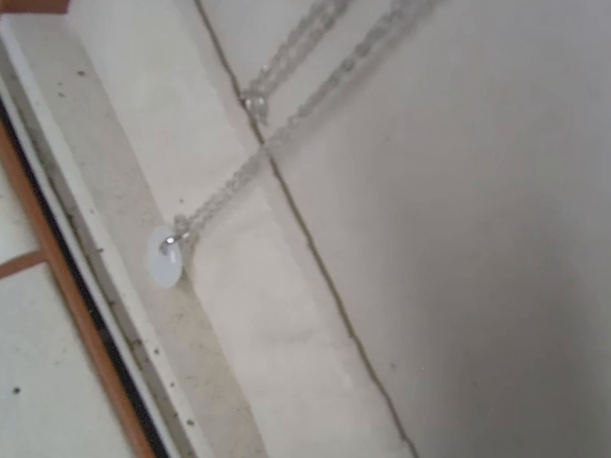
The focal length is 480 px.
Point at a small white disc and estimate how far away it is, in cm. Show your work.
Location: (162, 260)
Edge pixels: (163, 226), (163, 286)
Size in pixels = 286 − 226 = 60 px
True size ≈ 1.5 cm
Distance from the camera = focal length × true size / size in pixels = 480 × 1.5 / 60 = 12.0 cm
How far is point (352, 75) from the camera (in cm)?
7.9
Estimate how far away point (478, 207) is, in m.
0.07
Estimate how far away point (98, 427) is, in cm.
12.5
